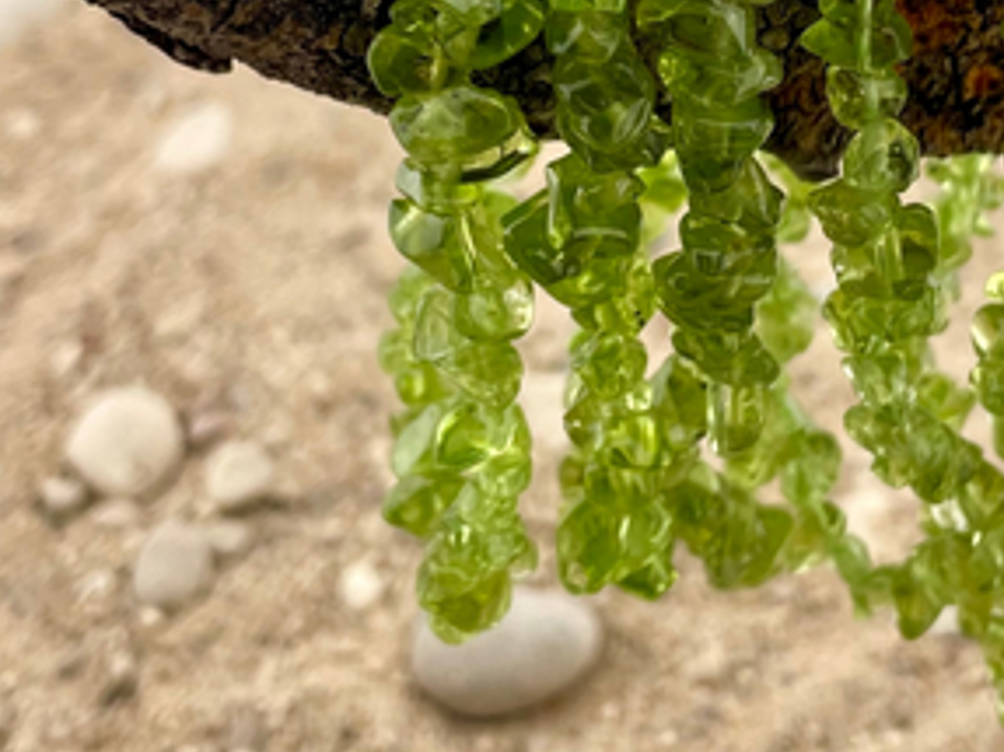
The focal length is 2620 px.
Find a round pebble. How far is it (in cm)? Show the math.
Pixel: (508, 659)
Endpoints: (421, 687), (599, 627)
Size in pixels = √((599 − 421)² + (687 − 627)²) = 188 px
Physical size ≈ 1.7 cm
Depth = focal length × physical size / size in pixels = 2620 × 1.7 / 188 = 23.7 cm
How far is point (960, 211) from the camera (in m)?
0.185
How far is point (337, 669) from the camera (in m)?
0.237
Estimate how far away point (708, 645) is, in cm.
23.9
